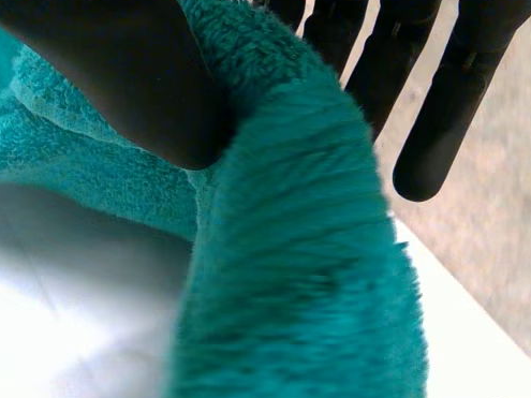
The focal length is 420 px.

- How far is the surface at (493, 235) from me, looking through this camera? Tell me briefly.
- The depth is 599mm.
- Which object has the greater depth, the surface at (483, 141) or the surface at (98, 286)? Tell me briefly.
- It's the surface at (483, 141).
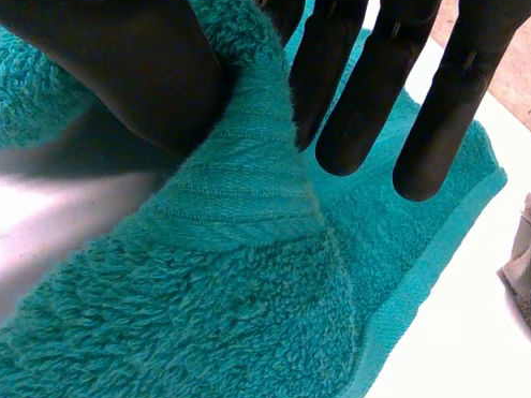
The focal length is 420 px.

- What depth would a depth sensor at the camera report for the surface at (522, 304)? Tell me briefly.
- Somewhere near 245mm.
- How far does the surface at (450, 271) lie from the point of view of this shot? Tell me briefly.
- 238mm.
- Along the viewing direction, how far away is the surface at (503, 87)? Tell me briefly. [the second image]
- Around 566mm.
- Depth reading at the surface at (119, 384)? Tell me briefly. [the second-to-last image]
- Looks like 230mm.
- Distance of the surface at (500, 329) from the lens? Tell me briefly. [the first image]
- It's roughly 607mm from the lens.
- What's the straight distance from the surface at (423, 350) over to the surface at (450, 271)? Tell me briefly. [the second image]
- Approximately 64mm.
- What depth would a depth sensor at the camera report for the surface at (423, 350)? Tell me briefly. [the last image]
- 190mm from the camera.
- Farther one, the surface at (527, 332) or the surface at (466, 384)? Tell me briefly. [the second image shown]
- The surface at (527, 332), I'd say.
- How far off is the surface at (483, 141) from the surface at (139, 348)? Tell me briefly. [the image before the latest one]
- ~541mm
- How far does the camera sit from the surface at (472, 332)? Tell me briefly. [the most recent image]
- I'd say 214mm.
